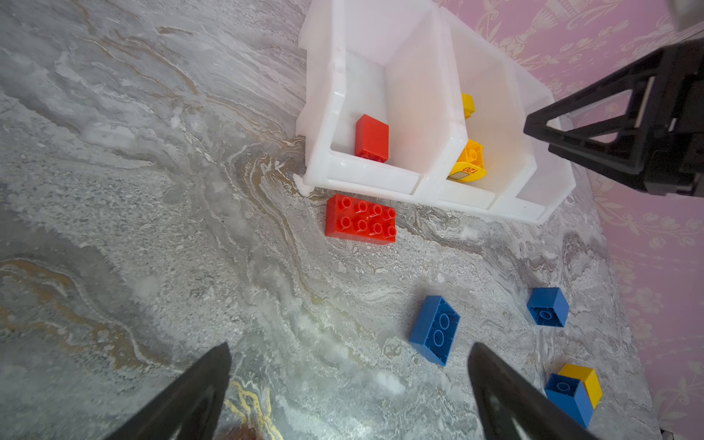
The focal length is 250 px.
If the blue brick at (438, 318) stays put and the yellow brick at (575, 371) is nudged sideways toward it, is the yellow brick at (575, 371) nudged left or right?
(1) left (2) right
(1) left
After a quarter turn counterclockwise, is the blue brick at (438, 318) below or above the yellow brick at (575, 371)?
(1) above (2) below
(2) below
